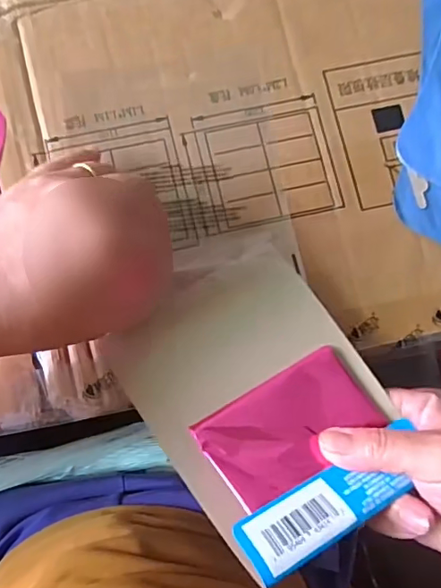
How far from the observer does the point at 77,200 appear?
21.6 cm

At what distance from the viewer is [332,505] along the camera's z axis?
0.241m

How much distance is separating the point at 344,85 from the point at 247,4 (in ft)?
0.257

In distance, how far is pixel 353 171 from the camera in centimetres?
33.8

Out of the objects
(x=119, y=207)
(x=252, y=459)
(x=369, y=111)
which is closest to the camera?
(x=119, y=207)

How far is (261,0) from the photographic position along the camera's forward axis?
35.7cm

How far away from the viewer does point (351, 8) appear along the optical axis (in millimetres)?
370

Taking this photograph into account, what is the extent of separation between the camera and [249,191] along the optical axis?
324mm

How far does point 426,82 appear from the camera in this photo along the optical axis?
0.358 meters

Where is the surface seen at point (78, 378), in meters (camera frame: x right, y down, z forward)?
(-0.080, 0.048, 0.278)

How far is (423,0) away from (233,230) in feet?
0.635

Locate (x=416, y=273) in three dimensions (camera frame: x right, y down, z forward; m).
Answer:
(0.112, -0.009, 0.329)

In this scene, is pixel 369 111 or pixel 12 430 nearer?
pixel 12 430

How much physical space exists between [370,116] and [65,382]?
0.796 ft

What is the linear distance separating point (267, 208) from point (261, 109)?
6.2 centimetres

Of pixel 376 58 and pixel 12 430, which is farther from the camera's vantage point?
pixel 376 58

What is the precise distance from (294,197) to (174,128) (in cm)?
8.2

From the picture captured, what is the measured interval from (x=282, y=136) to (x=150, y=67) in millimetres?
89

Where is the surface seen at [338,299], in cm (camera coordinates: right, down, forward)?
(6.6, 0.6, 31.5)

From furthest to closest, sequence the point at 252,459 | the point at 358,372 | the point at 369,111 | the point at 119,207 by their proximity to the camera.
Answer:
the point at 369,111
the point at 358,372
the point at 252,459
the point at 119,207

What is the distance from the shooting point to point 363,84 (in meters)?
0.355

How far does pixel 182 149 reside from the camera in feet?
1.065

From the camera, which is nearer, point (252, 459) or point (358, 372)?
point (252, 459)
